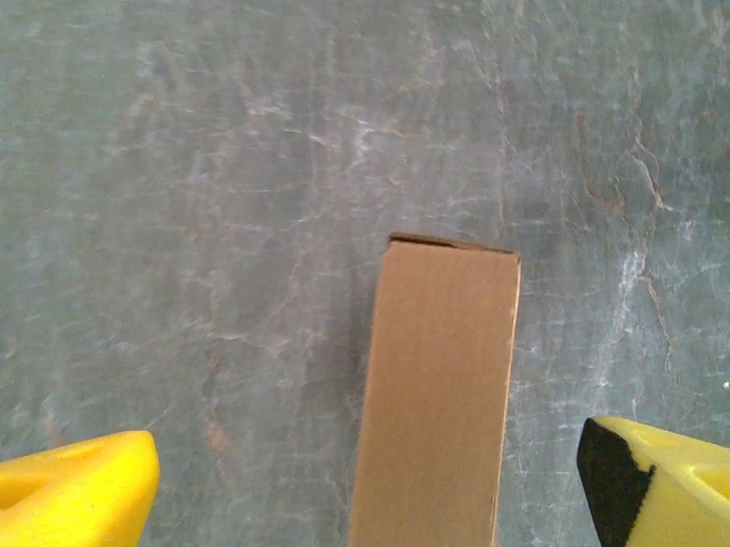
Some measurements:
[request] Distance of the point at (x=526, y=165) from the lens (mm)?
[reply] Looking through the camera, the point at (x=526, y=165) is about 283 millimeters away.
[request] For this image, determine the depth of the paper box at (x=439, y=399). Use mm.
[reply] The paper box at (x=439, y=399) is at a depth of 134 millimeters.
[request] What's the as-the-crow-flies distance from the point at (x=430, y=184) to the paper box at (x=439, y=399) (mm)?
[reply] A straight line from the point at (x=430, y=184) to the paper box at (x=439, y=399) would be 178 millimeters long.
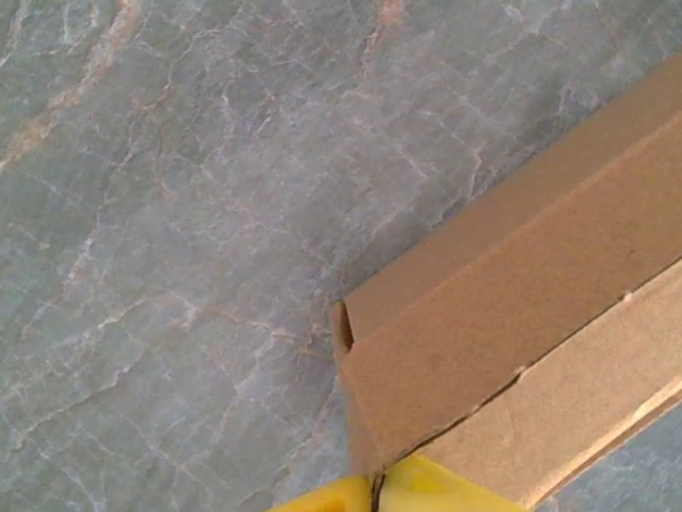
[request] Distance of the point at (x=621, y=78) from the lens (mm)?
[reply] Looking through the camera, the point at (x=621, y=78) is about 253 millimeters away.
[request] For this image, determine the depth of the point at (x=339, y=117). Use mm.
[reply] The point at (x=339, y=117) is at a depth of 254 millimeters.
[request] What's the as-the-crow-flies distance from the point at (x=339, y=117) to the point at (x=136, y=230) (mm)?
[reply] A straight line from the point at (x=339, y=117) to the point at (x=136, y=230) would be 100 millimeters long.
